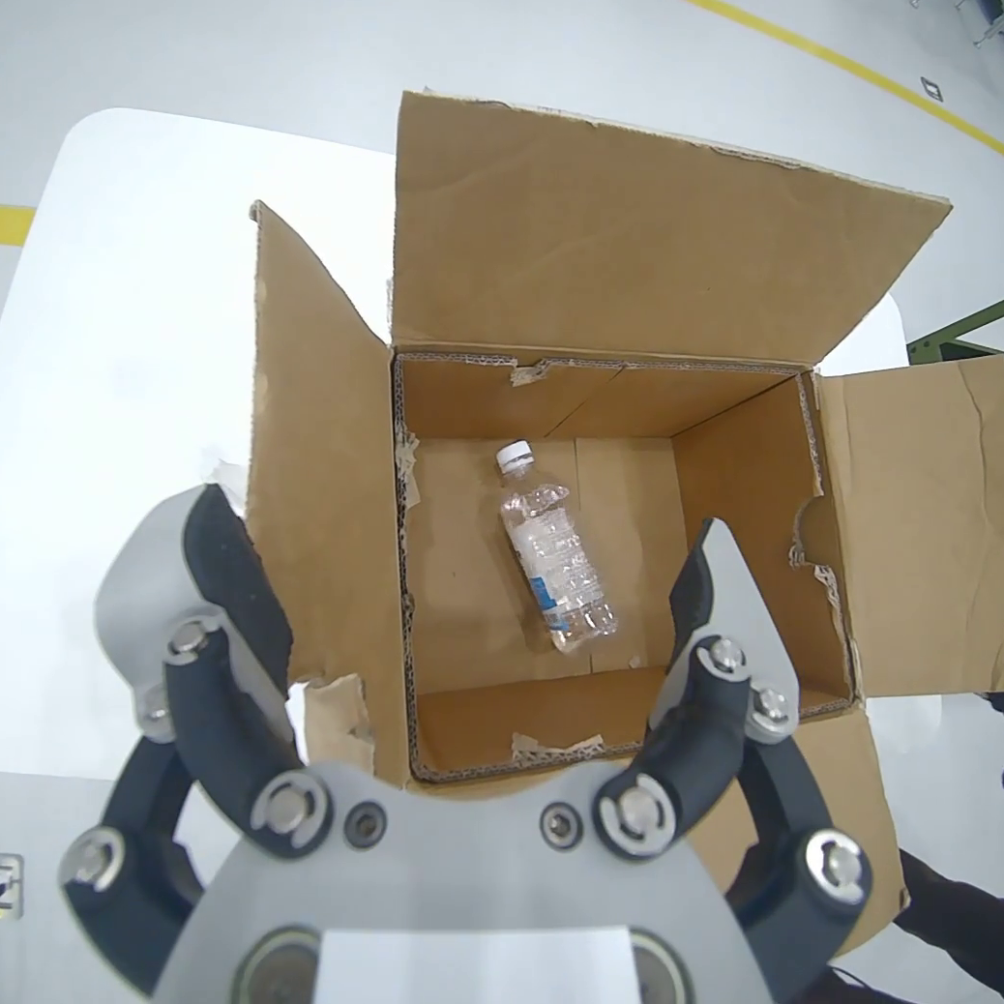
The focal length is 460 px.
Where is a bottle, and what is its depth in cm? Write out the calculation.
Pixel: (539, 525)
Opposite edges: (513, 443), (585, 642)
Span in pixels = √((585 - 513)² + (642 - 443)²) = 212 px
True span ≈ 18.0 cm
Distance = focal length × true span / span in pixels = 460 × 18.0 / 212 = 39.1 cm
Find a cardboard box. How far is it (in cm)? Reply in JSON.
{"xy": [616, 298], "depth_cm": 26.3}
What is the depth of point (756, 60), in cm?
161.0
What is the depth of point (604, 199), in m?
0.21
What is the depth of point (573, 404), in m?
0.37
